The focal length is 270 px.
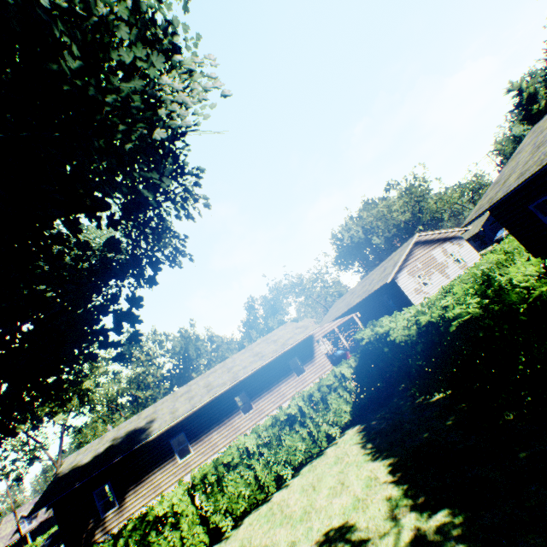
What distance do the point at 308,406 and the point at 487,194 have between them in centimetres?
1379

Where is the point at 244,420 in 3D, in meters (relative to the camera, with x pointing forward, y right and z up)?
(20.19, -2.11, -10.88)

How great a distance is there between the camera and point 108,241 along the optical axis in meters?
11.2

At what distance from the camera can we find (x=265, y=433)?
1084cm

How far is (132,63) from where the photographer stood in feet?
28.2

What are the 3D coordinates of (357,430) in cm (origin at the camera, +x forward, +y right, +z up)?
(1108, 341, -635)

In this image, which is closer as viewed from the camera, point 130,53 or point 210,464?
point 130,53

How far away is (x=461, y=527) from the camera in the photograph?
4684 millimetres

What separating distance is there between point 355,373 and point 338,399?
139cm

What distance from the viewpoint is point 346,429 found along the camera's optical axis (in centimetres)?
1188

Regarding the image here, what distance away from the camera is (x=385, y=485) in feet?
22.6

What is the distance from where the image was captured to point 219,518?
9609 mm

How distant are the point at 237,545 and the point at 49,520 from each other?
68.0 meters

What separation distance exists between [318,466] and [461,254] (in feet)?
83.9

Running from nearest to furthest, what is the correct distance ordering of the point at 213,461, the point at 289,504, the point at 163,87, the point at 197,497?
the point at 163,87 → the point at 289,504 → the point at 213,461 → the point at 197,497

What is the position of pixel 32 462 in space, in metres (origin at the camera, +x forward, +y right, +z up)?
(28.81, -25.35, -19.94)

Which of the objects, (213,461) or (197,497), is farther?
(197,497)

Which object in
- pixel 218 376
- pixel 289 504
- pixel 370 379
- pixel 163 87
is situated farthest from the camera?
pixel 218 376

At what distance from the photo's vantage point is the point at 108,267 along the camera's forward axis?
36.9 ft

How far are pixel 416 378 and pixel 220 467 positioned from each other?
7.79 metres

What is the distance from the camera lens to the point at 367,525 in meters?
6.05

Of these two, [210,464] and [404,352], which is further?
[210,464]

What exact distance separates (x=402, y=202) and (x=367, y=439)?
73362mm
